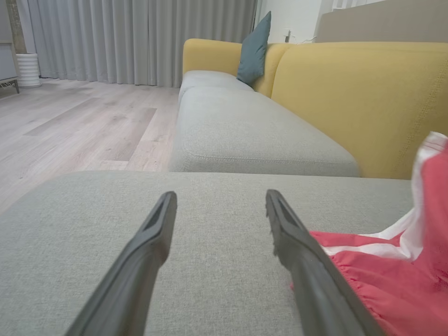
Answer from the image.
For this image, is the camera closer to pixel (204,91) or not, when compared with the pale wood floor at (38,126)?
Yes

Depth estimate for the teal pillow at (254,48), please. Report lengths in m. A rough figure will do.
1.78 m

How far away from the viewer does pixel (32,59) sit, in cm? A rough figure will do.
255 cm

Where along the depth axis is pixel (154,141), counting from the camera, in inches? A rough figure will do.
60 in

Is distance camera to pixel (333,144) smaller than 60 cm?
No

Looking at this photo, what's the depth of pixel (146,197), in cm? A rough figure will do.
34 cm

